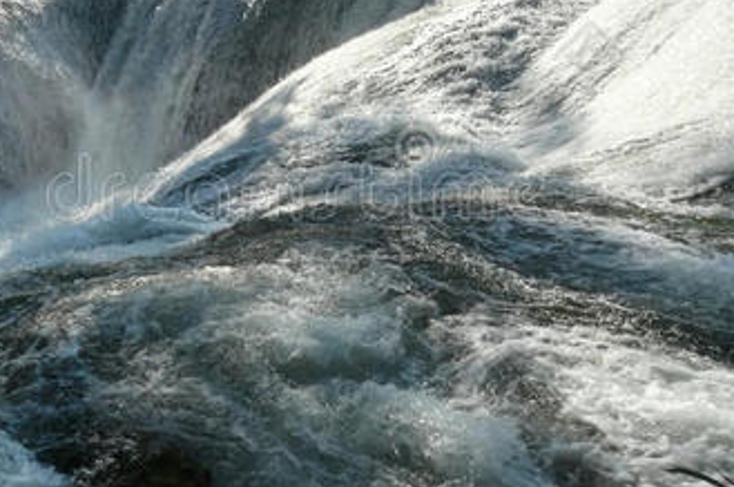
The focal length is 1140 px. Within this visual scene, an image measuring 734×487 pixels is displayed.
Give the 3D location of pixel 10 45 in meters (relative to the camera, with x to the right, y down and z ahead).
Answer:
(-4.09, -2.26, 12.73)

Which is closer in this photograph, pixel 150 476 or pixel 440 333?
pixel 150 476

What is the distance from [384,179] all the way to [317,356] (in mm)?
2606

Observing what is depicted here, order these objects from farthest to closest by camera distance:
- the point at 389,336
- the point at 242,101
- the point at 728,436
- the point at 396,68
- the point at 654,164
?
the point at 242,101 → the point at 396,68 → the point at 654,164 → the point at 389,336 → the point at 728,436

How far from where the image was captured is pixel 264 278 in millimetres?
6245

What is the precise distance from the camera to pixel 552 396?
486cm

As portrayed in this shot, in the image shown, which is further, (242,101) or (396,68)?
(242,101)

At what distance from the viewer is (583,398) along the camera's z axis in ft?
15.8

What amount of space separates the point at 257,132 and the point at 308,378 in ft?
14.9

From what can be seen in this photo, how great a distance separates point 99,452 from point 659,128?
4.44 meters

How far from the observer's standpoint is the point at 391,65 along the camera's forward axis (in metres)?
9.43

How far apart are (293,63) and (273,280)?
626 centimetres

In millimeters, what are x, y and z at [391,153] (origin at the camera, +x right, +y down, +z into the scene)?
(175, -651, 8167)

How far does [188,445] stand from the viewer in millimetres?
4920

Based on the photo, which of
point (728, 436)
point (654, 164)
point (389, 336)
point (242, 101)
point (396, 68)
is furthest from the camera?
point (242, 101)

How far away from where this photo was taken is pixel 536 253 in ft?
20.7

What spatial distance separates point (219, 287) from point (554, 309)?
180 cm

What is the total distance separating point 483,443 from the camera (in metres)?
4.63

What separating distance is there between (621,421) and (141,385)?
7.25 ft

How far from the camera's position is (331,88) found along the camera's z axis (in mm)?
9559

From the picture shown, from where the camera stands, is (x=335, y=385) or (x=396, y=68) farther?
(x=396, y=68)

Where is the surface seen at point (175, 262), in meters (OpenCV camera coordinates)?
(-1.19, 0.12, 7.03)

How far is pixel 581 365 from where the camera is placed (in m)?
5.07
